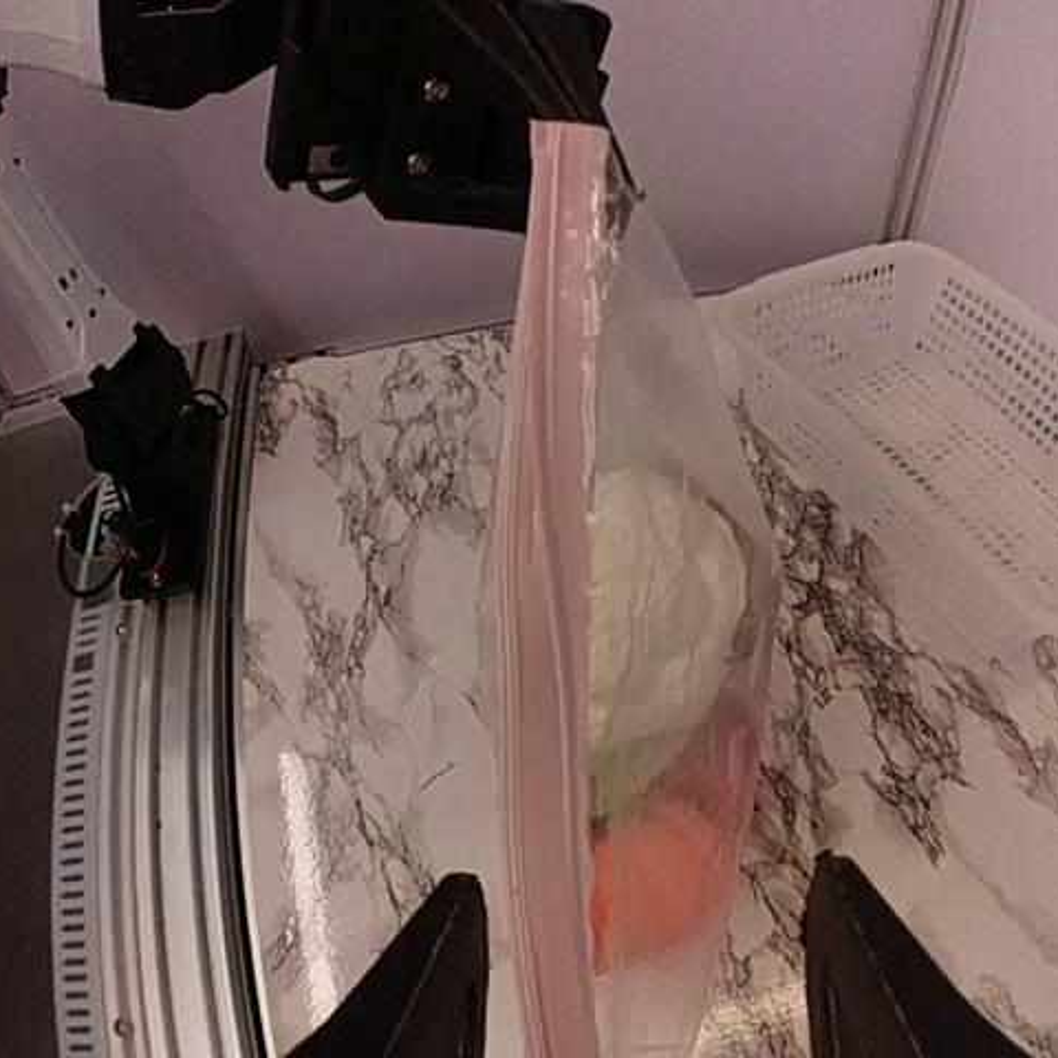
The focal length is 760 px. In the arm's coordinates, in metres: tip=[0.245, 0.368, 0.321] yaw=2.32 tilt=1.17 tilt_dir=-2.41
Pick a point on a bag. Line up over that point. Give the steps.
Bag: pixel (631, 596)
Going straight down, the gripper lands at: (608, 1026)
Gap right in the image ≈ 0.004 m
Gap up in the image ≈ 0.120 m
Image right, in the arm's axes = (cos(yaw), sin(yaw)) = (cos(2.32), sin(2.32)) = (-0.681, 0.732)
Image up, in the arm's axes = (-sin(yaw), cos(yaw)) = (-0.732, -0.681)
Move = gap right × image right + gap up × image up = 0.004 × (-0.681, 0.732) + 0.120 × (-0.732, -0.681) = (-0.091, -0.079) m
New position = tip + move = (0.245, 0.368) + (-0.091, -0.079) = (0.154, 0.289) m
Length of the move = √((-0.091)² + (-0.079)²) = 0.121 m
Lined up before the move (within 0.02 m)? 0.121 ≥ 0.02, so no
